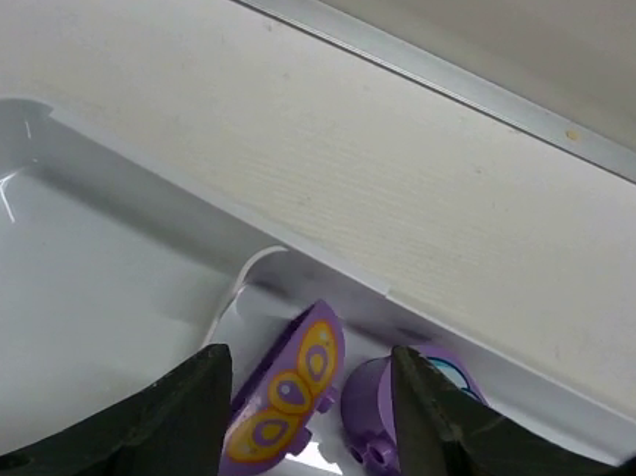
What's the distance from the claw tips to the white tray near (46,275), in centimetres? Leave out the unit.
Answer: 10.3
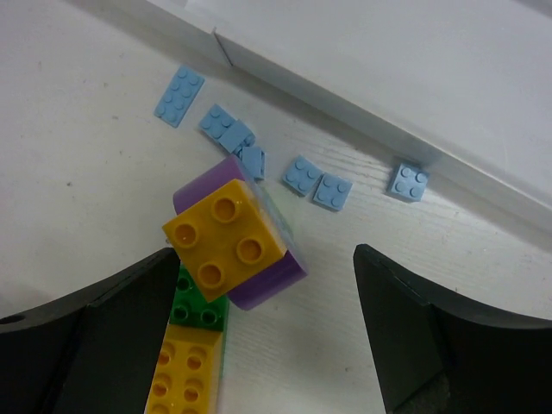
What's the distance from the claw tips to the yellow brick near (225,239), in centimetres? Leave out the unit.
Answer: 3.8
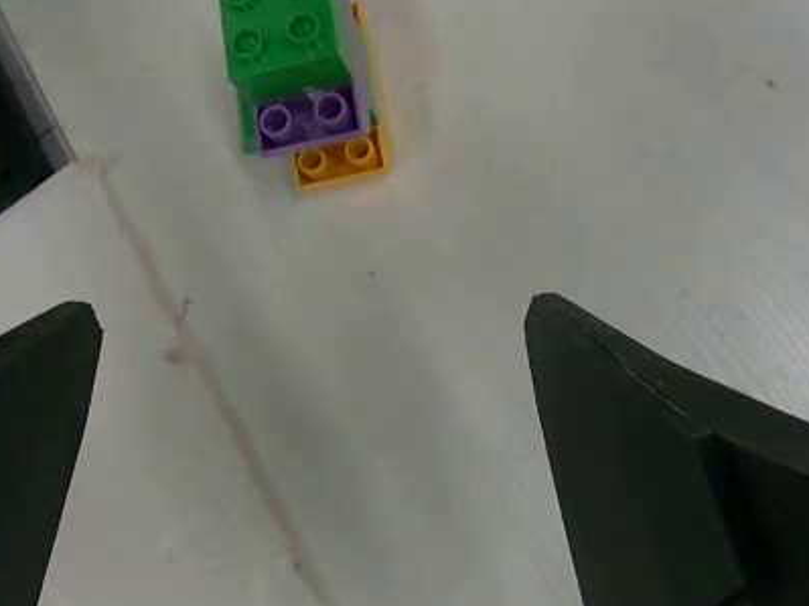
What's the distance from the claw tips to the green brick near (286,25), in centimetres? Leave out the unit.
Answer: 9.4
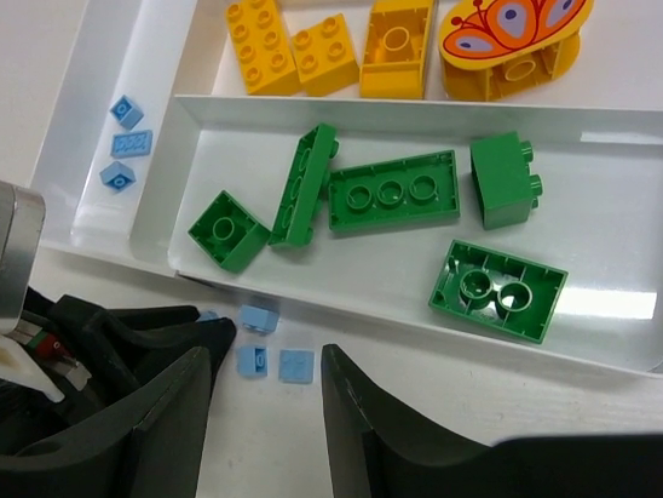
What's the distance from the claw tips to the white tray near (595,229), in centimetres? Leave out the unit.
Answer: 16.5
